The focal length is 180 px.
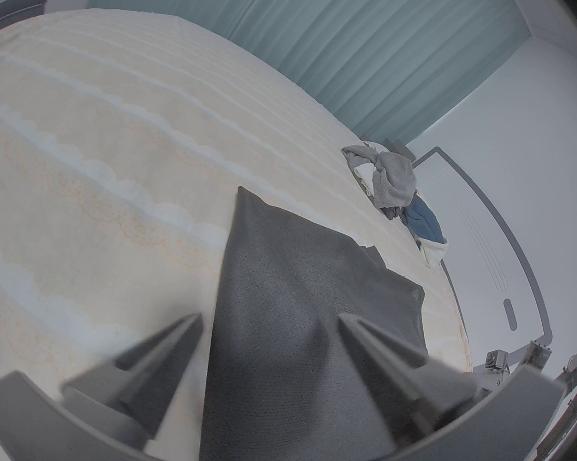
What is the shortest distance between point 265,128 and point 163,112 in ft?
0.49

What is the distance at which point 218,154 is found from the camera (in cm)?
15.3

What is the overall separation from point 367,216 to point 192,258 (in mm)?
320

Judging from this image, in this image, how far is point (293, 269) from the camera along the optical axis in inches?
4.87

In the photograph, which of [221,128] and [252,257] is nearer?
[252,257]

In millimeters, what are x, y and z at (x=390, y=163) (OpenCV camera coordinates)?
(268, -172, 432)

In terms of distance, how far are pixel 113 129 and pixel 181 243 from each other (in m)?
0.11

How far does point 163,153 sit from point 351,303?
0.650ft

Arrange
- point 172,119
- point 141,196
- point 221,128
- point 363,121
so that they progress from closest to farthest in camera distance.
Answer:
point 141,196, point 172,119, point 221,128, point 363,121

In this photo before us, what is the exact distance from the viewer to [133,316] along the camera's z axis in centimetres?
6.0

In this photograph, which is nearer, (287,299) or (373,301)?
(287,299)

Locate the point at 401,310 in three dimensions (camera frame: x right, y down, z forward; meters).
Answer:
(0.154, 0.106, 0.216)

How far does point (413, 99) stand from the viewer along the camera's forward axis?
1.16 m

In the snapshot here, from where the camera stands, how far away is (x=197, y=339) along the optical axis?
0.07 m

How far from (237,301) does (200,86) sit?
285mm

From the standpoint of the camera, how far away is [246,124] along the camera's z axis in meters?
0.22

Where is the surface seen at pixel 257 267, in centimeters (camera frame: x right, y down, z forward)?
(-1.9, 2.2, 10.7)

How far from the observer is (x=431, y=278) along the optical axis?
545 millimetres

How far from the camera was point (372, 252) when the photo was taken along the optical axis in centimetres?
24.8

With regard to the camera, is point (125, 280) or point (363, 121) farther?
point (363, 121)

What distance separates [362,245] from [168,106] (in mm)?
294

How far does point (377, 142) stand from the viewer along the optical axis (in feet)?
5.02

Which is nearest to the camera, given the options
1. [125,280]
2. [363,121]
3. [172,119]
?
[125,280]
